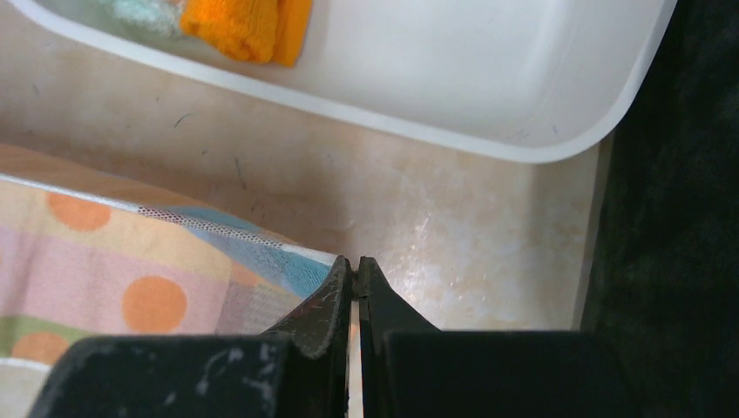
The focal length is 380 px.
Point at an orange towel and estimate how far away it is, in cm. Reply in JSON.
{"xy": [253, 30], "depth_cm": 21.2}
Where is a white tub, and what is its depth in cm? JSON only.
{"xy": [501, 78], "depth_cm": 27.5}
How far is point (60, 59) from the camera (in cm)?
26.1
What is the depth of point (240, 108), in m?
0.27
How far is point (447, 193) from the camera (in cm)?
28.1
